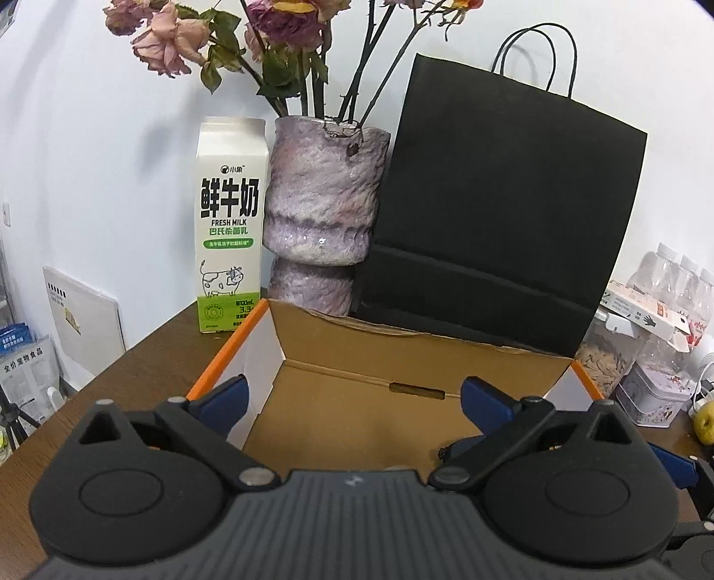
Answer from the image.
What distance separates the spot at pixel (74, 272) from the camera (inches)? About 25.3 in.
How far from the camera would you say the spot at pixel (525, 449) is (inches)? It's roughly 2.8 in from the lens.
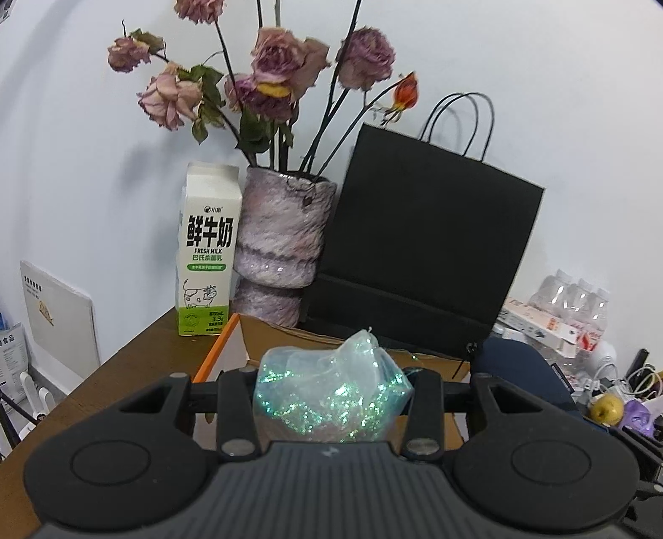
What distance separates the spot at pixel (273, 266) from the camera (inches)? About 15.7 in.
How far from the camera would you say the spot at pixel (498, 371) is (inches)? It's roughly 6.1 in from the lens.
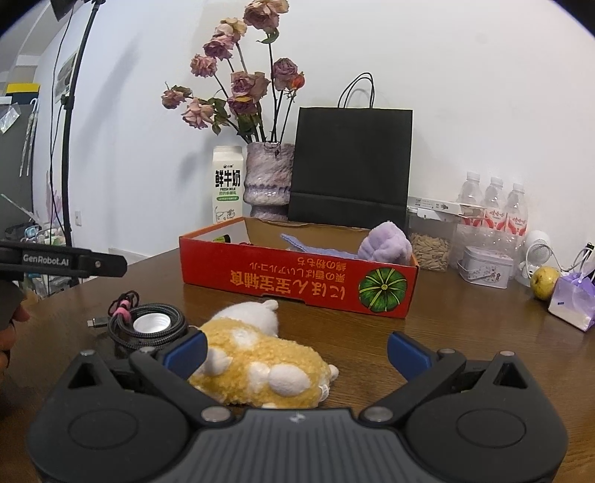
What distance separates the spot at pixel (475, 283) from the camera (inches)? About 18.4 in.
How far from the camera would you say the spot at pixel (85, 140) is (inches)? It's roughly 40.2 in from the lens.
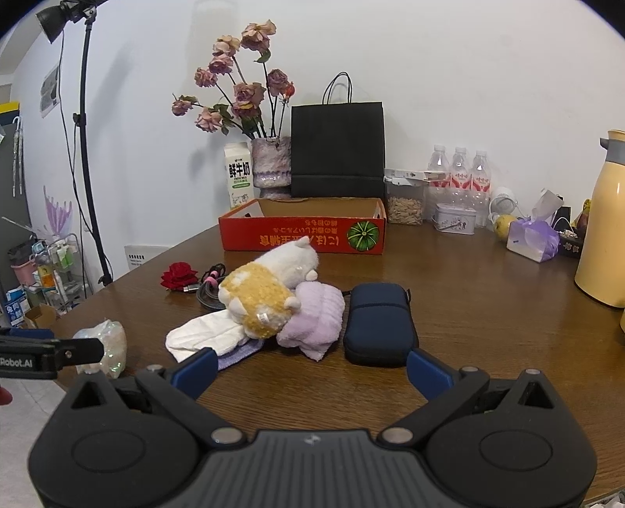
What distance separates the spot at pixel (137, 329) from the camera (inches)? About 13.0 in.
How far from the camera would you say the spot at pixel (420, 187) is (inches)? It's roughly 26.8 in from the lens.
